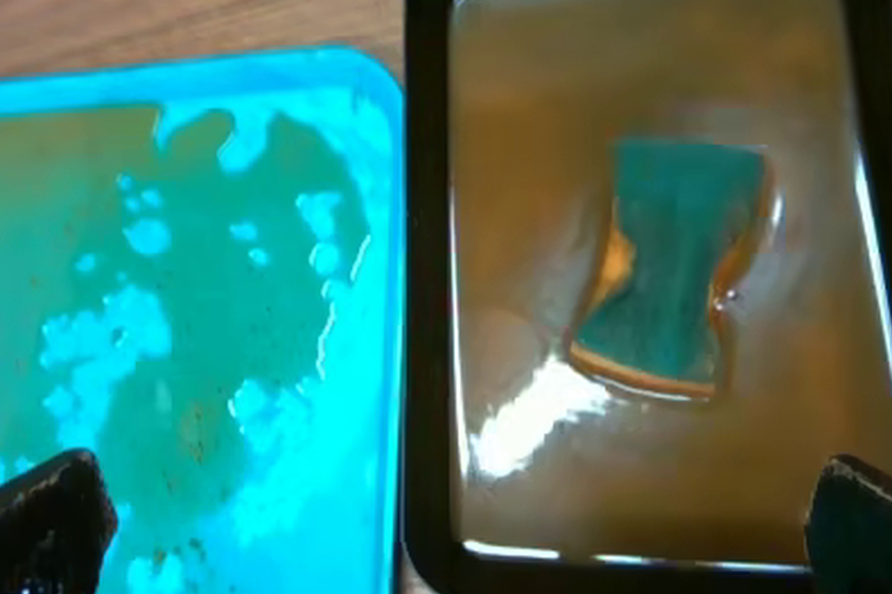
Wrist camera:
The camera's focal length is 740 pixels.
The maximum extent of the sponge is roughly 4 inches.
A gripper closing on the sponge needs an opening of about 2 inches.
